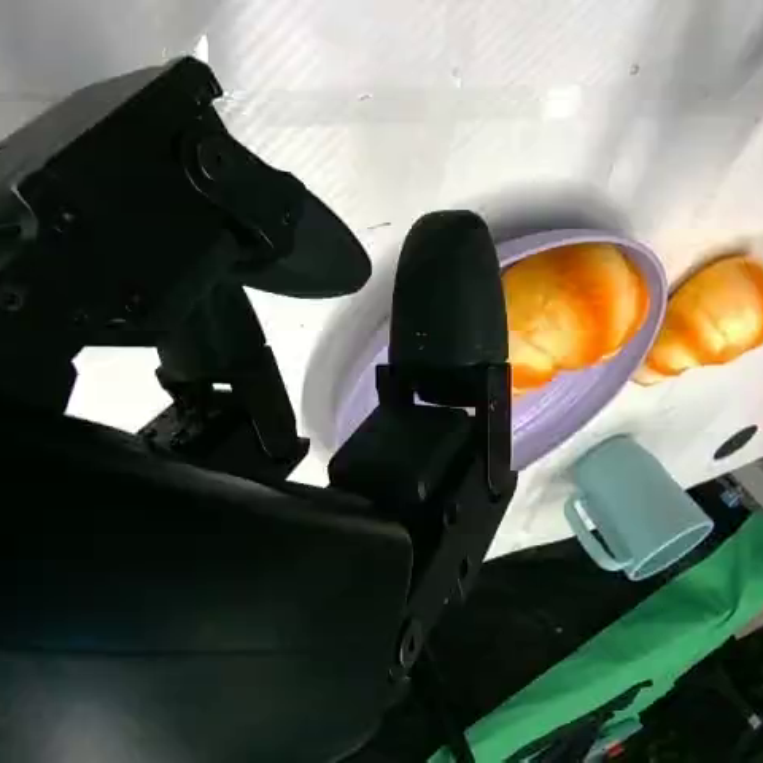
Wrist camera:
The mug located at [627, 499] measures 11.2 cm across.
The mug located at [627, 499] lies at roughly 47.0 cm from the camera.
